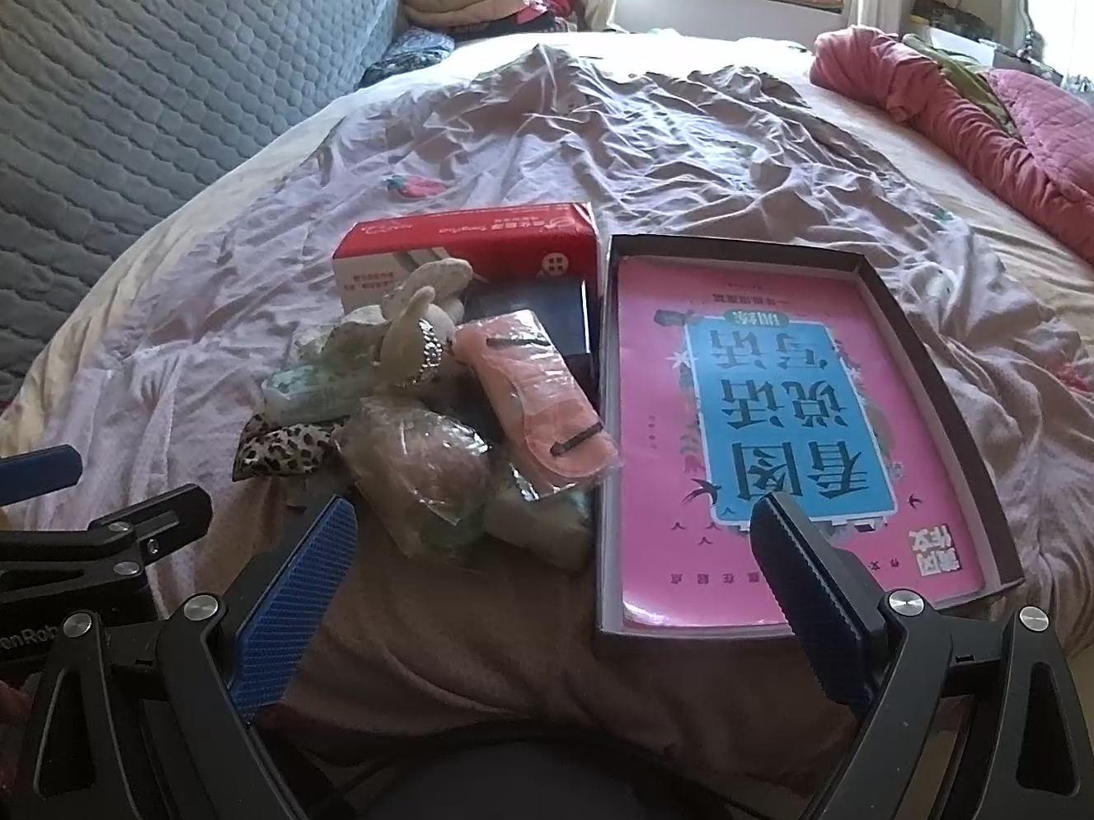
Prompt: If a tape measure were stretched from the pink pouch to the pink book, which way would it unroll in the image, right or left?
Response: right

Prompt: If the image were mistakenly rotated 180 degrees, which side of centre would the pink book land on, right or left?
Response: left

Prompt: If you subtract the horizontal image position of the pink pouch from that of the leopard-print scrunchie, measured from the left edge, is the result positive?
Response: no

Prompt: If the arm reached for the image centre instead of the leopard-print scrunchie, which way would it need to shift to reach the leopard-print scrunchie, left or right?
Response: left

